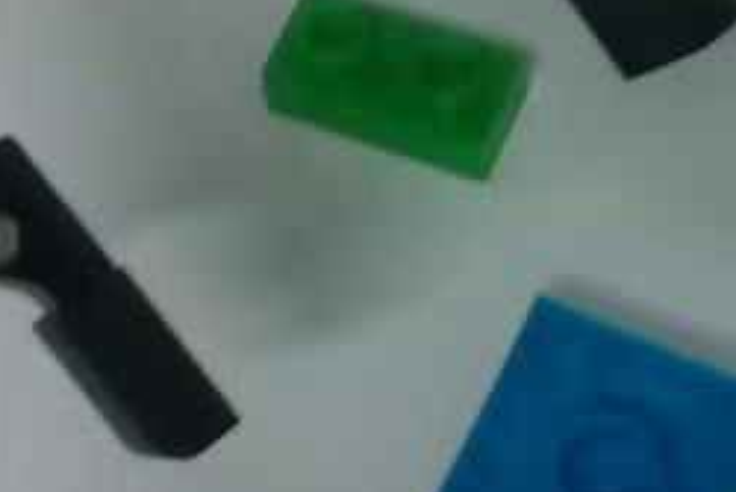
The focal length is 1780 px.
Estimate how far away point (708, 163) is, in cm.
22.9
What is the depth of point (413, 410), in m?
0.216
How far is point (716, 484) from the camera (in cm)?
19.8
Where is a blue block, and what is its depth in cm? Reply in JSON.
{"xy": [596, 490], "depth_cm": 19.9}
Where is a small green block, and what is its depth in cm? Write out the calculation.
Location: (401, 83)
Edges: (278, 41), (513, 120)
Size in pixels = sqrt((513 - 278)**2 + (120 - 41)**2) = 248 px
True size ~ 3.2 cm
Distance from the camera = focal length * true size / size in pixels = 1780 * 3.2 / 248 = 23.0 cm
